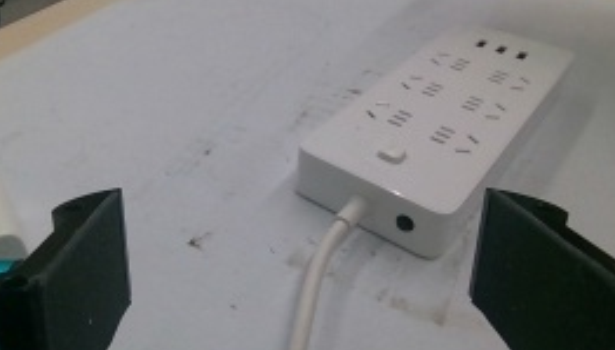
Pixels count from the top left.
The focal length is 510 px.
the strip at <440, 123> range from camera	30.0 cm
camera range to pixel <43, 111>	33.4 cm
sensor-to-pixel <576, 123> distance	37.0 cm
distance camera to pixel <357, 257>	24.6 cm
